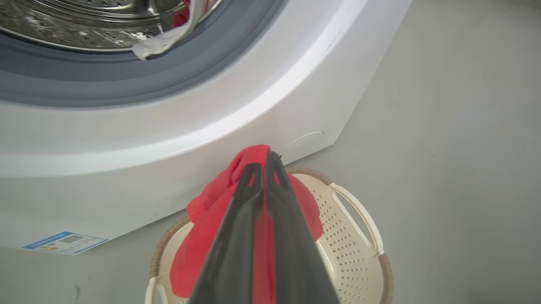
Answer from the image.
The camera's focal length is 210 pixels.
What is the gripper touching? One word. Cloth
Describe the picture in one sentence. A dark gripper is at a red cloth over a cream laundry basket, beside a white front-loading washing machine with its drum open.
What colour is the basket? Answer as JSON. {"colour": "cream"}
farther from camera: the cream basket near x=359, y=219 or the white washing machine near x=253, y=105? the cream basket
